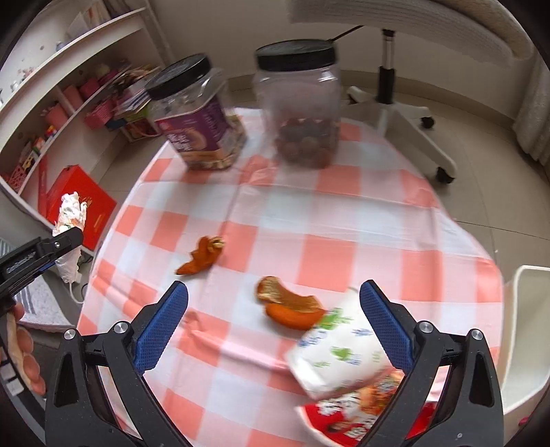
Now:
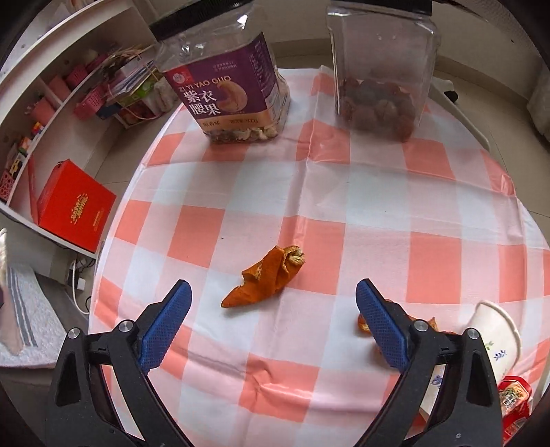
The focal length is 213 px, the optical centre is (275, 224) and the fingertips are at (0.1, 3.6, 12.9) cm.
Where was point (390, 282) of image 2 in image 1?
[284, 268]
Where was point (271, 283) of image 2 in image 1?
[202, 259]
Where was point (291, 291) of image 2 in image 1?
[216, 267]
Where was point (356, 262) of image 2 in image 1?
[262, 252]
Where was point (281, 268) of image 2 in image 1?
[207, 249]
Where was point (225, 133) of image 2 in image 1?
[196, 163]
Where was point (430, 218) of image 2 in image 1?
[327, 226]
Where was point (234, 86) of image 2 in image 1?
[197, 134]
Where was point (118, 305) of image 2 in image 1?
[111, 279]
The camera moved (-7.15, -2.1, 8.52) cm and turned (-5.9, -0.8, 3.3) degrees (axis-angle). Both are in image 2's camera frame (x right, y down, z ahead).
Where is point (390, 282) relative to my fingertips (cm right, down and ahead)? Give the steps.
In image 1: (284, 268)
Lens distortion: too large to triangulate
Depth by eye ≈ 13.8 cm
Right of the camera ≈ 8.6 cm
Down from the camera ≈ 4.3 cm
From the fingertips = (right, down, depth) − fingertips = (8.6, 4.3, 13.8) − (0.1, 3.6, 12.9) = (8.5, 0.7, 0.9) cm
Is that point where the fingertips would close? no
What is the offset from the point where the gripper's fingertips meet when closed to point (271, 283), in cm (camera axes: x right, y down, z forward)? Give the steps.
In image 1: (202, 259)
Lens distortion: too large to triangulate
Depth by eye ≈ 13.8 cm
Right of the camera = (x − centre x) × depth ÷ focal length = (271 − 275) × 13.8 ÷ 213 = -0.3 cm
Down from the camera = (y − centre y) × depth ÷ focal length = (283 − 224) × 13.8 ÷ 213 = 3.8 cm
From the fingertips = (right, down, depth) − fingertips = (-0.3, 3.8, 13.8) − (0.1, 3.6, 12.9) = (-0.4, 0.2, 0.9) cm
Is that point where the fingertips would close? maybe
